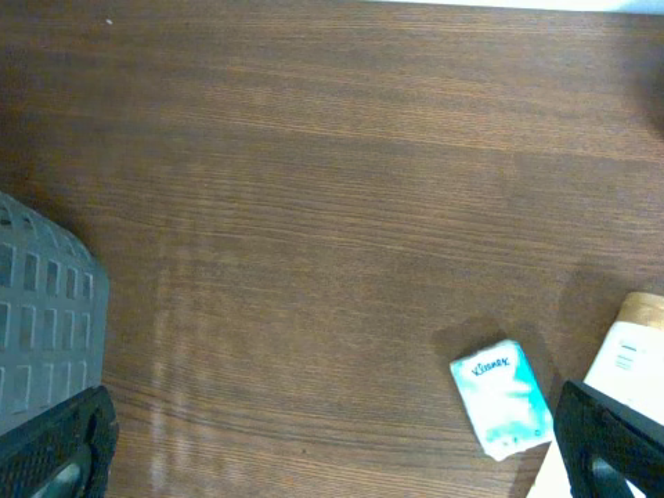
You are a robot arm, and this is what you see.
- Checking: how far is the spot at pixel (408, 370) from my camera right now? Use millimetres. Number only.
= 369
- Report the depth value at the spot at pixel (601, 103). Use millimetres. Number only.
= 402
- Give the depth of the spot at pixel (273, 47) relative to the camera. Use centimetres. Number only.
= 44.7
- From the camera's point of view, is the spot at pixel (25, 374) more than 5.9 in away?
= Yes
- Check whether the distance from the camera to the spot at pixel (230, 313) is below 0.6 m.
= Yes
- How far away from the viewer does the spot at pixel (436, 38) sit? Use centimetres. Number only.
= 43.2
